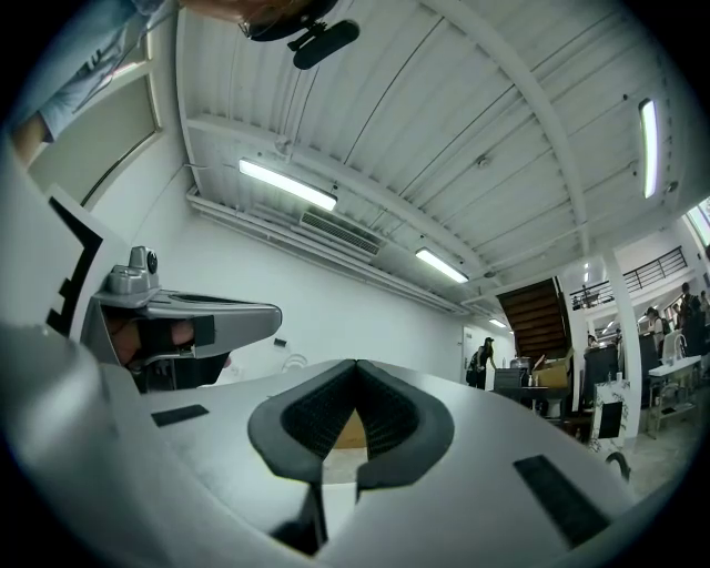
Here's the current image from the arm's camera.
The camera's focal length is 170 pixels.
Could you estimate how far pixel (359, 346) is from the camera? Report lengths in m. Roughly is fine. Answer: 2.9
Could you estimate how far pixel (362, 240) is from the camera? Report lengths in m. Roughly is fine. Answer: 2.5
Could you estimate how far pixel (403, 255) is from the camera? Report lengths in m. Roughly is fine. Answer: 3.0
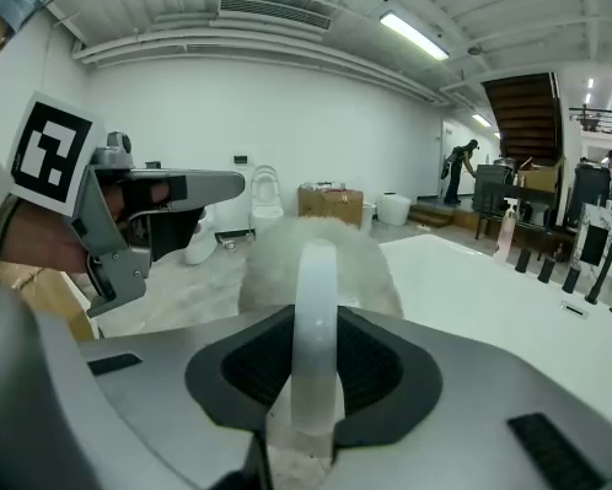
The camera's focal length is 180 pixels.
Could you estimate how far pixel (350, 100) is from the camera? Report lengths in m. Roughly is fine. Answer: 2.5
Could you estimate how far pixel (483, 242) is from the camera? Report lengths in m. Roughly is fine. Answer: 2.1
Could you estimate how far pixel (429, 209) is from the camera? Report lengths in m. Roughly is fine. Answer: 3.1
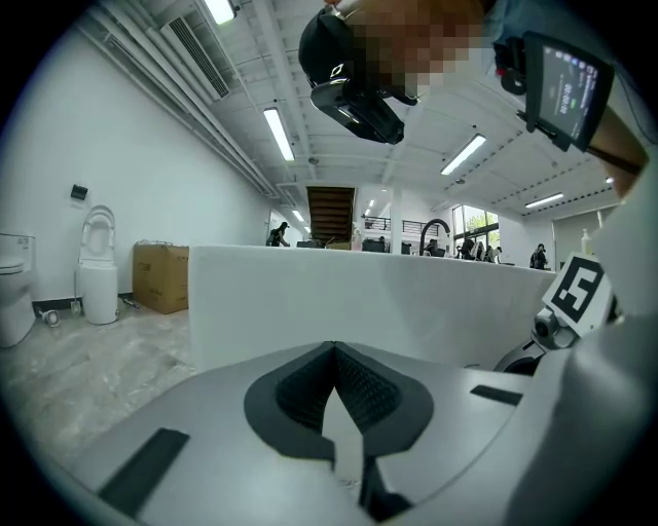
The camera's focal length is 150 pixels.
Could you estimate how far pixel (303, 151) is from the camera? Report lengths in m. Roughly is fine. Answer: 2.6
Could you estimate how far pixel (442, 197) is from the camera? Report lengths in m. Roughly is fine. Answer: 3.6
Could you estimate how far pixel (235, 167) is from the camera? Report lengths in m. Roughly is fine. Answer: 2.7
